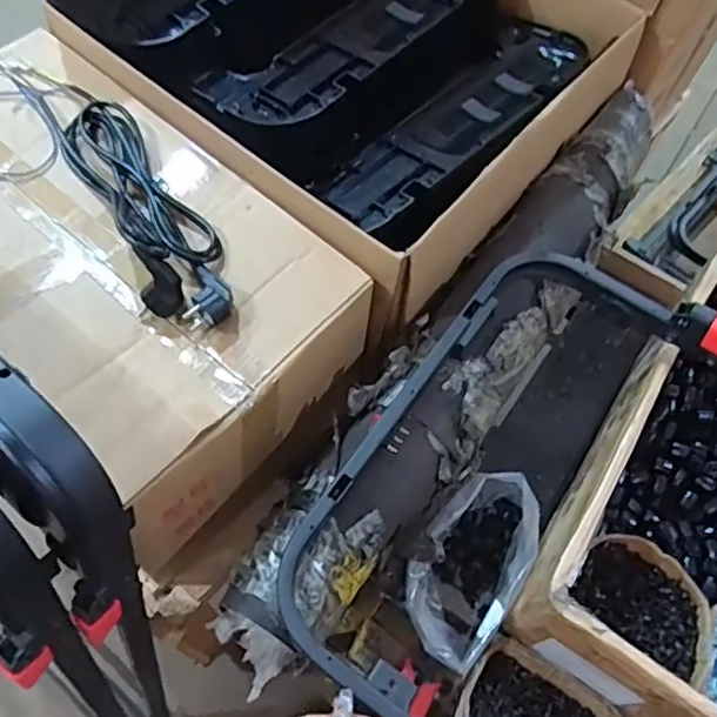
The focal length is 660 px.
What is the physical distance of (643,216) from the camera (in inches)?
72.48

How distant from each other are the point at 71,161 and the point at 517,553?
2.123ft

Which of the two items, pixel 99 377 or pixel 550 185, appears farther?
pixel 550 185

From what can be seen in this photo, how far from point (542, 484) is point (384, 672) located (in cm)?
39.0

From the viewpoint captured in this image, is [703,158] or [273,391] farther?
[703,158]

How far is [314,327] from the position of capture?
0.63 m

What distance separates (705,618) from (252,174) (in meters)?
0.68

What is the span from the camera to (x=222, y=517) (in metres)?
0.76

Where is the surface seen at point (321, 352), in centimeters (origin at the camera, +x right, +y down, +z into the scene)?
(-3.7, -0.7, 66.7)

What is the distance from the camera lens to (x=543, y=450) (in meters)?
0.88

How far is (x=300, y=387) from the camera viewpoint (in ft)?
2.24

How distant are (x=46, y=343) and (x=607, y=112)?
0.77 meters

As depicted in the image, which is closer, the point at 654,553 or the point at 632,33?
the point at 654,553

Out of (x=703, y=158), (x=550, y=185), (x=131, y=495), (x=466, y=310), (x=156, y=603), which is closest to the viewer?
(x=131, y=495)

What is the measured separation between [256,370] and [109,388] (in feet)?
0.43

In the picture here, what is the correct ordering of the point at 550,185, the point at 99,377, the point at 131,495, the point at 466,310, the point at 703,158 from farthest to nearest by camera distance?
the point at 703,158, the point at 550,185, the point at 466,310, the point at 99,377, the point at 131,495

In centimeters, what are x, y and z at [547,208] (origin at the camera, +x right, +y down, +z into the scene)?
(23.2, -18.4, 81.2)

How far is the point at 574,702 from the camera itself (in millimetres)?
713

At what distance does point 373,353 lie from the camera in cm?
78.2

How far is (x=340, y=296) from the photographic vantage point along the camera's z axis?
2.127 ft

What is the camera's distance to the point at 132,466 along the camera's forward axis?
0.55 m

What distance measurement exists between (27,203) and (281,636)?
507 mm

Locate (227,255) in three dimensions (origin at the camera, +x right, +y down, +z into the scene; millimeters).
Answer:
(-134, -105, 678)
